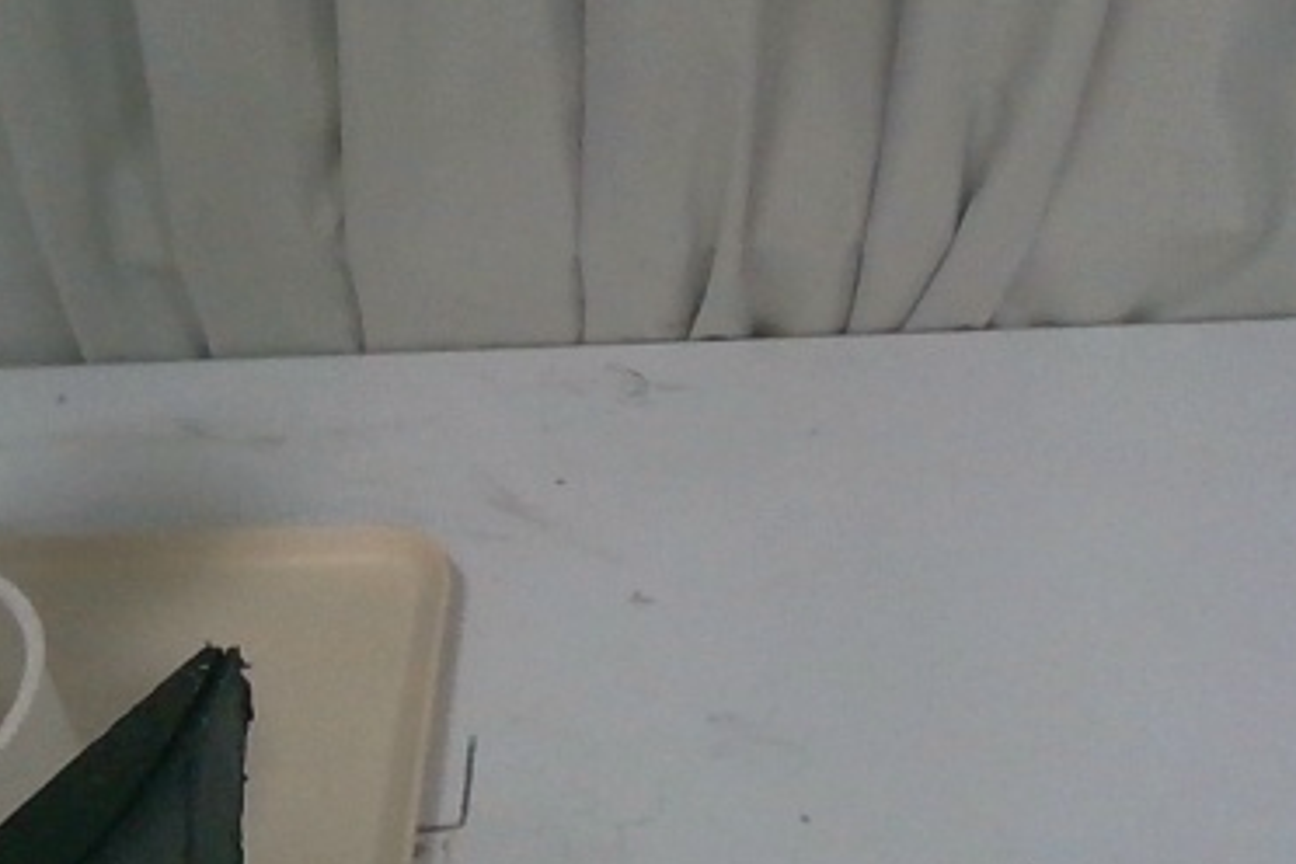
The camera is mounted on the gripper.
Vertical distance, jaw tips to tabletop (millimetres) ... 262
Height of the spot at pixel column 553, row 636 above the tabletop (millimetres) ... 0
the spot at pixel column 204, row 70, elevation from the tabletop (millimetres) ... 155
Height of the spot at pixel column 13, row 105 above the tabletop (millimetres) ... 144
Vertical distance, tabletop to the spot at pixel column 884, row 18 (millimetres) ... 160
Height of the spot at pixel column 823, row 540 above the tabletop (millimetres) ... 0
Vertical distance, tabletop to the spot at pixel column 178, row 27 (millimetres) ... 173
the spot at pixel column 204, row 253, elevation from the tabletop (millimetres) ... 68
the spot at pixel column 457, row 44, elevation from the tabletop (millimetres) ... 159
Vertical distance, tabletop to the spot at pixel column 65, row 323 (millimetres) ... 27
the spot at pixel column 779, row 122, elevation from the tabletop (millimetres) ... 117
